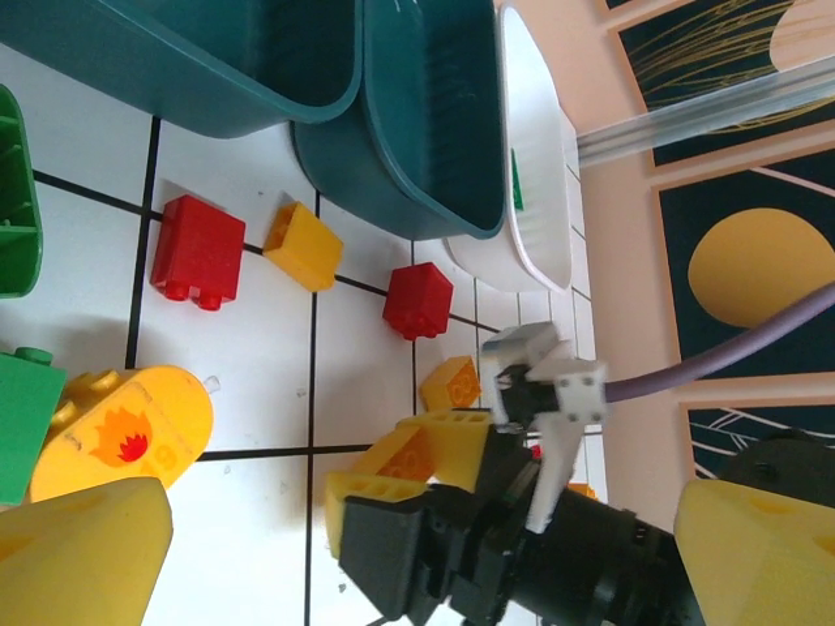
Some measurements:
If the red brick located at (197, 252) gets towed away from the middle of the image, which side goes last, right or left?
right
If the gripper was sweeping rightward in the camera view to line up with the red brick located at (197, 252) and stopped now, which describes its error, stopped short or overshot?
overshot
